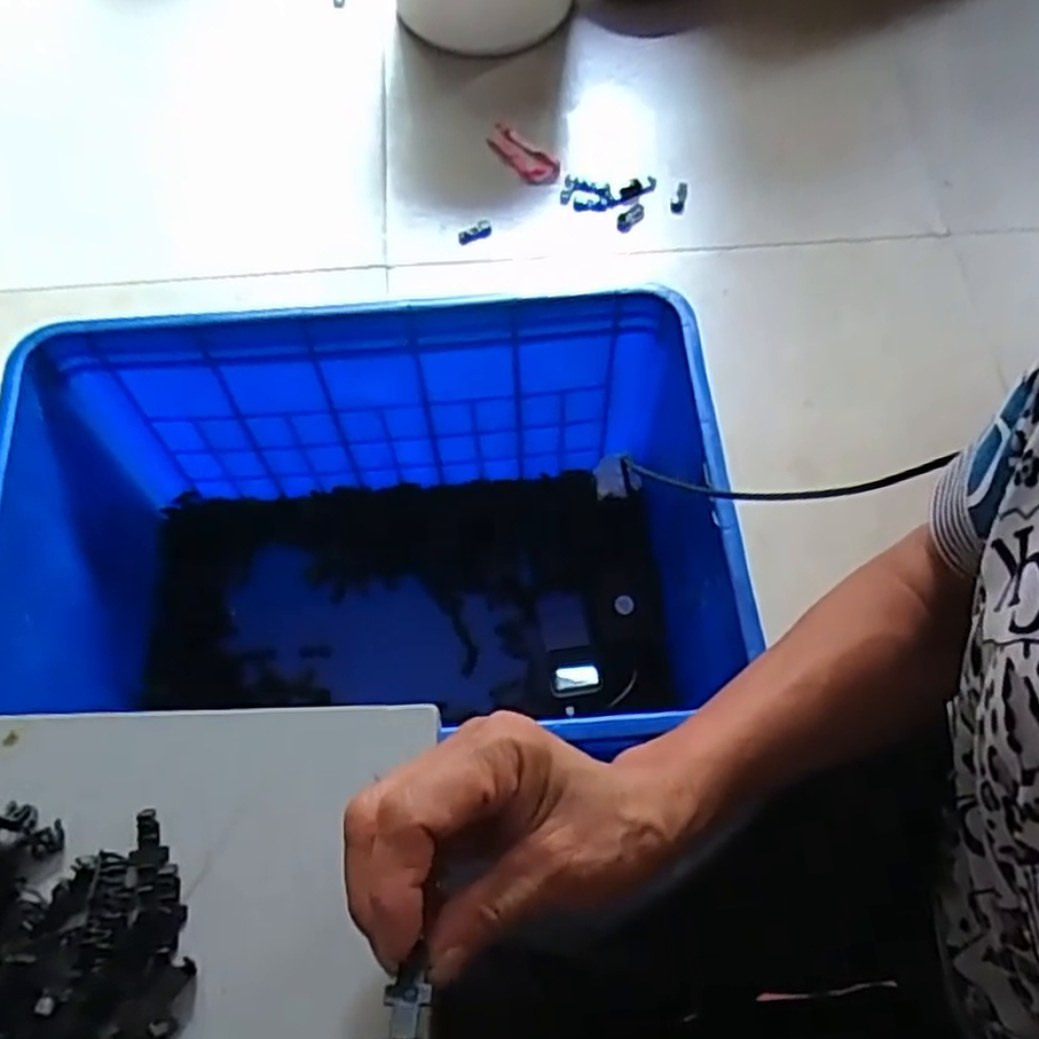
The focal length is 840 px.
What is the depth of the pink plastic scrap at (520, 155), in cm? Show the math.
Opposite edges: (488, 136), (556, 181)
Actual span ≈ 12.0 cm
Span in pixels = √((556 - 488)² + (181 - 136)²) = 82 px
Distance from the camera = focal length × actual span / span in pixels = 840 × 12.0 / 82 = 122.9 cm
